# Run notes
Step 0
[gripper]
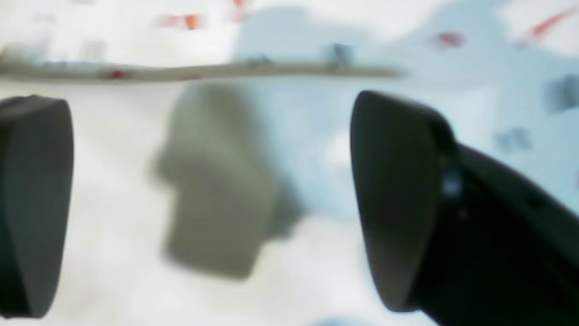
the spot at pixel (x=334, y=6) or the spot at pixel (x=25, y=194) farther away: the spot at pixel (x=334, y=6)
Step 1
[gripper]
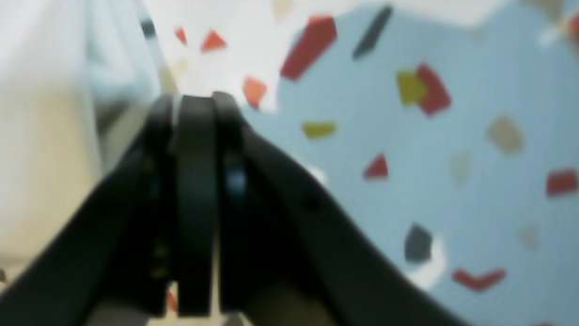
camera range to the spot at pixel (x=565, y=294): 128 millimeters
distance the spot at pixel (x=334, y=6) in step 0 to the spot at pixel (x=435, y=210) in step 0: 128 millimeters
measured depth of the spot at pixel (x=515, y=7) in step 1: 123 millimeters
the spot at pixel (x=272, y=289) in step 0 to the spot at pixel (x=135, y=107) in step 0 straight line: 88 millimeters
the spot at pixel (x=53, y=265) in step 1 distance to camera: 67 millimeters
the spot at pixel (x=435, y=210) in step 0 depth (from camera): 81 millimeters
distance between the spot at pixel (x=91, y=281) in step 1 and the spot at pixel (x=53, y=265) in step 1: 7 millimeters
